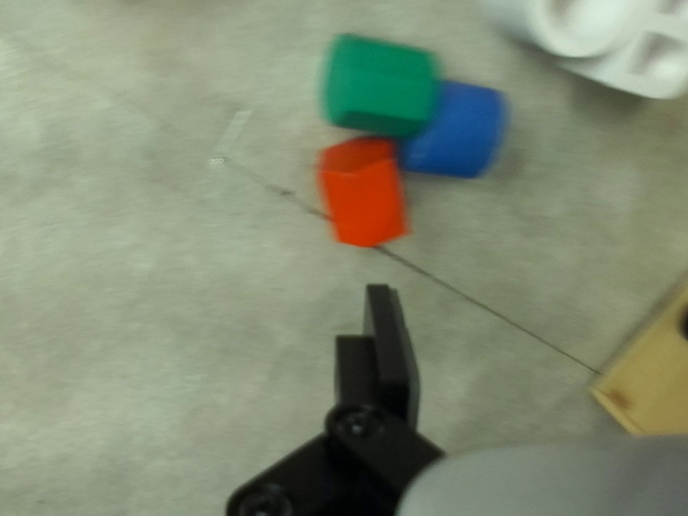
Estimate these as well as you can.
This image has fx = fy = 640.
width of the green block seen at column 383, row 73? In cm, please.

4.9 centimeters

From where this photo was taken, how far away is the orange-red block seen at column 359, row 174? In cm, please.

28.6 centimeters

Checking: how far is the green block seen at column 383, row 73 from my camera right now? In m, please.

0.266 meters

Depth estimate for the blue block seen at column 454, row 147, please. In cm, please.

29.6 centimeters

